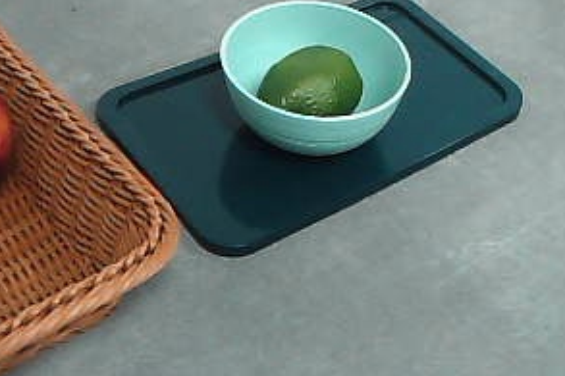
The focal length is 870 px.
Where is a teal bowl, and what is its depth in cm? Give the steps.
Location: (274, 29)
Edges: (226, 78), (409, 78)
Apparent span = 409 - 226 = 183 px
True span ≈ 11.6 cm
Distance = focal length · true span / apparent span = 870 · 11.6 / 183 = 55.1 cm
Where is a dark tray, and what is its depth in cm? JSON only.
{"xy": [240, 191], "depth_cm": 53.9}
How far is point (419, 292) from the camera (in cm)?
50.9
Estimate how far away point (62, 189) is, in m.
0.485
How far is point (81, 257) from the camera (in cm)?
48.2
